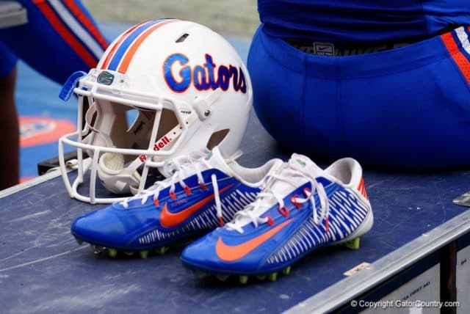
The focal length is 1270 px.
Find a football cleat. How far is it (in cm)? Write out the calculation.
Position in the image: (174, 205)
Endpoints: (78, 242), (281, 161)
Span in pixels = √((281 − 78)² + (242 − 161)²) = 219 px
Physical span ≈ 26.9 cm
Depth = focal length × physical span / span in pixels = 1270 × 26.9 / 219 = 156.0 cm
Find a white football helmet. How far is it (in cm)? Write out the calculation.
Position in the image: (156, 104)
Endpoints: (62, 172), (233, 50)
Span in pixels = √((233 − 62)² + (172 − 50)²) = 210 px
Physical span ≈ 29.1 cm
Depth = focal length × physical span / span in pixels = 1270 × 29.1 / 210 = 176.0 cm
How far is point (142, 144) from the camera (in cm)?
186.0
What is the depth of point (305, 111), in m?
1.834
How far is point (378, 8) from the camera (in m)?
1.760
